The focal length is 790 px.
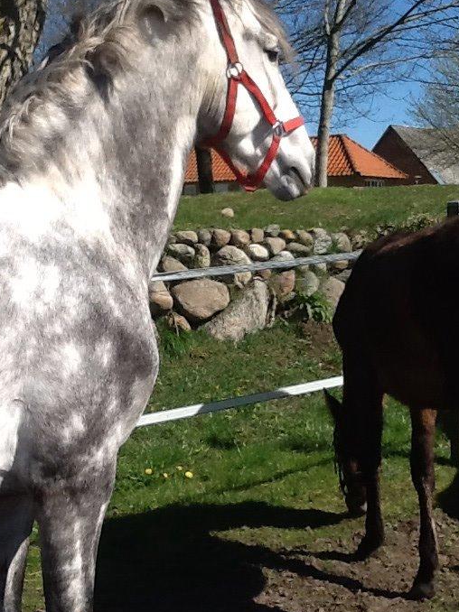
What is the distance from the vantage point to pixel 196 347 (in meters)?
8.12

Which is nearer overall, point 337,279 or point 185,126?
point 185,126

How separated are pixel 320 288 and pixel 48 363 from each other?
719cm

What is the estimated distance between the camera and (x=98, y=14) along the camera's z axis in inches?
93.7

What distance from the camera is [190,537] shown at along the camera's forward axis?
4.74 m

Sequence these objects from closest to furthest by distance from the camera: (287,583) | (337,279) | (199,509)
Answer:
(287,583) → (199,509) → (337,279)

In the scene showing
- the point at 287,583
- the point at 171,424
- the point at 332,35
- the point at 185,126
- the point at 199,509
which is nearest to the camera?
the point at 185,126

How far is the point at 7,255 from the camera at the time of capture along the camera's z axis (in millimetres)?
2027

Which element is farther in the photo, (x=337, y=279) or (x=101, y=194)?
(x=337, y=279)

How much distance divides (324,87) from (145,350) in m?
19.7

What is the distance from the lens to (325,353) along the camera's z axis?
27.0 ft

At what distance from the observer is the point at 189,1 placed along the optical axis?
95.3 inches

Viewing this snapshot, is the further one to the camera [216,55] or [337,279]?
[337,279]

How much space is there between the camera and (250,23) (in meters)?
2.58

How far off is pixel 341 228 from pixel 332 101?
11.7 meters

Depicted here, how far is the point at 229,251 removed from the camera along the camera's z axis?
9100mm

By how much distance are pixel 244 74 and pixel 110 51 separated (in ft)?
1.56

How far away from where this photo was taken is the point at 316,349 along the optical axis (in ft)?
27.2

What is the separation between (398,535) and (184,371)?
332 centimetres

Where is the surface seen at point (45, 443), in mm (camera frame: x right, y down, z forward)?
(-473, 354, 2029)

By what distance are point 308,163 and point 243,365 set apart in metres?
5.25

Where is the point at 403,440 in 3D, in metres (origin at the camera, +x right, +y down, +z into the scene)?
(1.37, 1.05, 6.28)

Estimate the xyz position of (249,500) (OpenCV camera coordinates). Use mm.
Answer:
(134, 1296, 5317)
